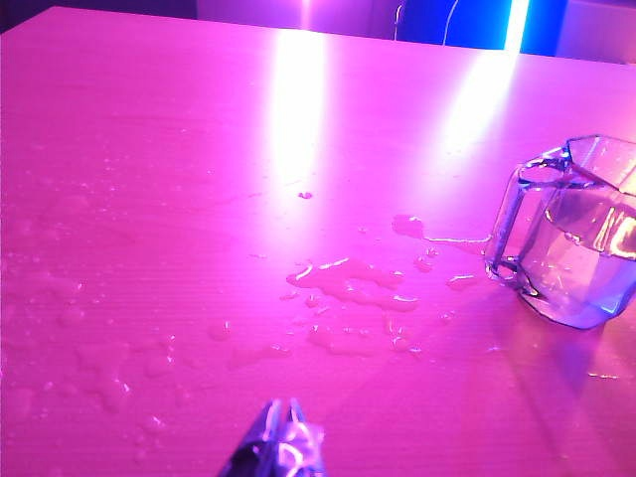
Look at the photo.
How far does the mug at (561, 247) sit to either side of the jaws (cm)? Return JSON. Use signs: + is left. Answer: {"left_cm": -15}
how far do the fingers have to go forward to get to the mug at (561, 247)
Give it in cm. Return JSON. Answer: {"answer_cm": 17}
